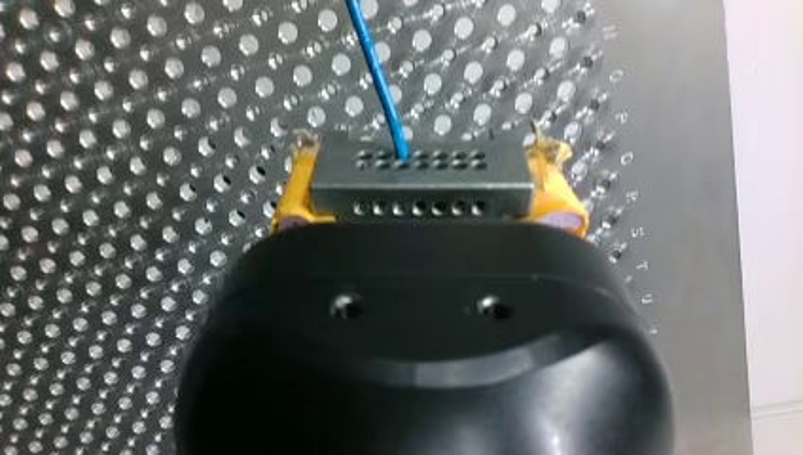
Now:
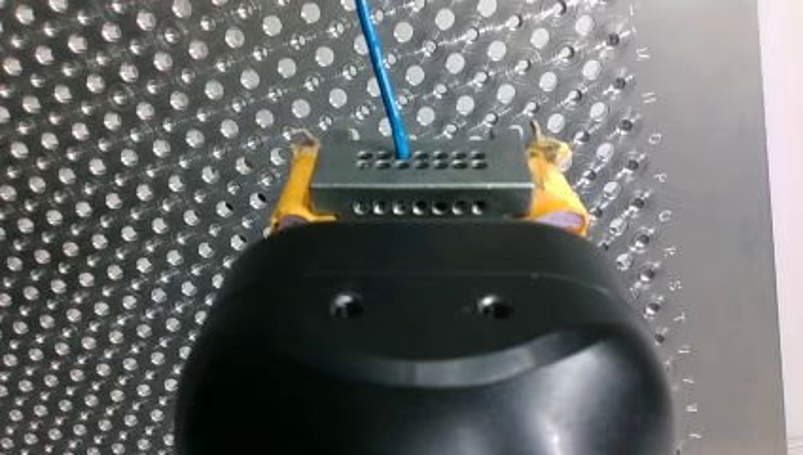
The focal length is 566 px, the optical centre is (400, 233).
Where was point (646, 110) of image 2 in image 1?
[615, 91]
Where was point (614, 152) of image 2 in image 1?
[581, 132]
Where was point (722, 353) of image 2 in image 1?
[689, 336]
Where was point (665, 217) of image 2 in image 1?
[632, 197]
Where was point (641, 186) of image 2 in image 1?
[607, 167]
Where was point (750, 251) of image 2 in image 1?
[716, 233]
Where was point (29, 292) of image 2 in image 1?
out of view
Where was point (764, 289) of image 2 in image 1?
[730, 271]
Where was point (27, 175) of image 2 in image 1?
out of view
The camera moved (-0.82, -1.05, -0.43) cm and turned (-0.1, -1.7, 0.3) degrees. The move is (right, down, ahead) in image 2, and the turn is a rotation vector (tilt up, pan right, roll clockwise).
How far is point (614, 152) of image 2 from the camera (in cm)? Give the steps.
Match in image 1: (581, 132)
Lens distortion: small
Without the rotation = (581, 132) rotated by (0.1, 1.7, -0.3) degrees = (599, 129)
Shift in y = 129 − 152 = -23 px
Pixels from centre = 129 − 233 = -104 px
Depth = (focal length × move down − pixels from centre × move ahead) / shift = (566 × (-1.05) − (-104) × (-0.43)) / (-23) = (-594.3 − 44.72) / (-23) = -639.02 / (-23) = 27.8 cm
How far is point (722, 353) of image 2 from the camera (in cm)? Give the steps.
Match in image 1: (689, 336)
Lens distortion: small
Without the rotation = (689, 336) rotated by (0.1, 1.7, -0.3) degrees = (711, 335)
Shift in y = 335 − 353 = -18 px
Pixels from centre = 335 − 233 = 102 px
Depth = (focal length × move down − pixels from centre × move ahead) / shift = (566 × (-1.05) − 102 × (-0.43)) / (-18) = (-594.3 − (-43.86)) / (-18) = -550.44 / (-18) = 30.6 cm
